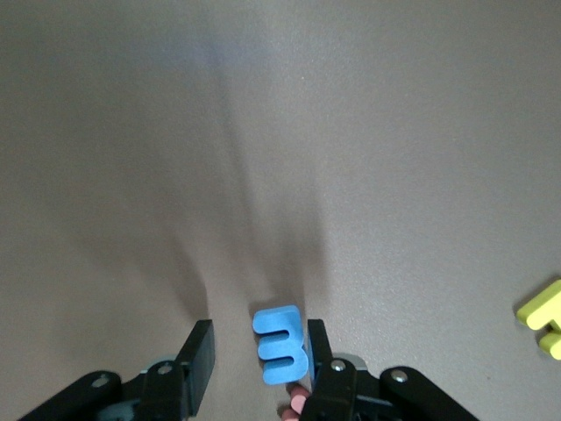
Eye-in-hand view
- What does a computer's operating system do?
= It manages the computer's hardware and lets other programs run on it.
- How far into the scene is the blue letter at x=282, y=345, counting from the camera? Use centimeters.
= 16.9
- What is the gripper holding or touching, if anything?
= The right finger is right up against the blue piece and seems to be touching it, but the gripper isn't clasping it between both fingers.
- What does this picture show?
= A black two-fingered gripper is over a plain grey surface with a blue letter-like piece near its fingers, a pink-red piece partly hidden beside it, and a yellow piece at the right edge.
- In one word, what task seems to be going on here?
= Grasping
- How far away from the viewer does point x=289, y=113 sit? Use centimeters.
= 16.7
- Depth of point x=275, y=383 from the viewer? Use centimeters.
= 17.0
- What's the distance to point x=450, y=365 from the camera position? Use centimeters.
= 17.9
